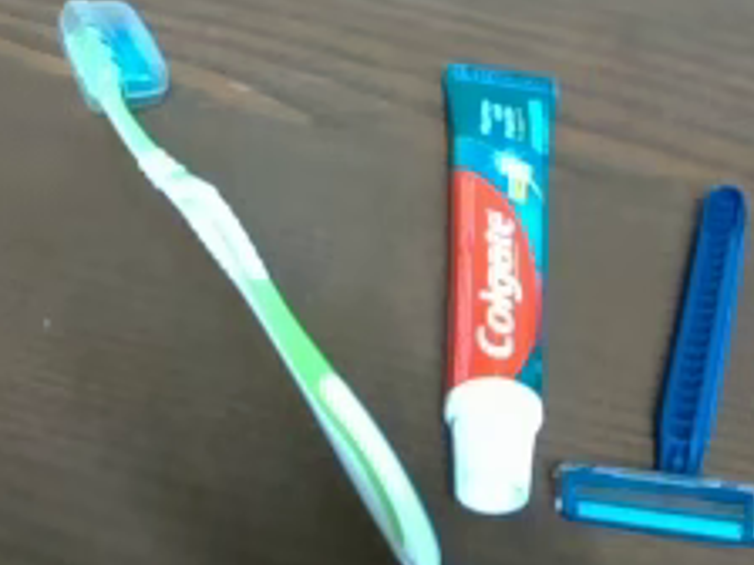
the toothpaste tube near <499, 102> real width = 21 millimetres
